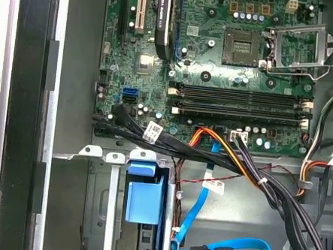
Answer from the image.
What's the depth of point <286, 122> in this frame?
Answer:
approximately 316 mm
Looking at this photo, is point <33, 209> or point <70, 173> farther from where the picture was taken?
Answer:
point <70, 173>
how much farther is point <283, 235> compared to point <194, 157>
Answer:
approximately 60 mm
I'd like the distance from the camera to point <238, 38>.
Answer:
approximately 344 mm
